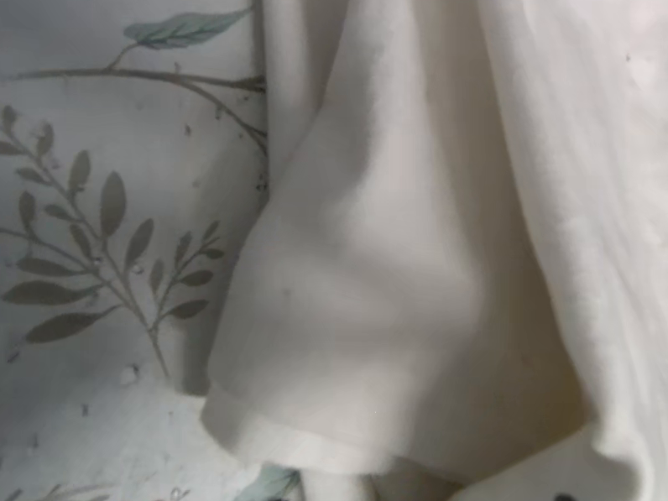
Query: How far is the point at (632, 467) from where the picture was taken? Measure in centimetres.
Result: 10.6
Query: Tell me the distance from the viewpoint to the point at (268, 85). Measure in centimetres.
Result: 13.1
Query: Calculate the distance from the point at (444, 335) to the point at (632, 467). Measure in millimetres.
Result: 44
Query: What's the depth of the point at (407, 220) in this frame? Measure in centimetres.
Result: 11.6
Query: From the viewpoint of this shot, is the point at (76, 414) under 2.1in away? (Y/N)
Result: N
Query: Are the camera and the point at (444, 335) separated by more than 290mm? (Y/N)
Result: N
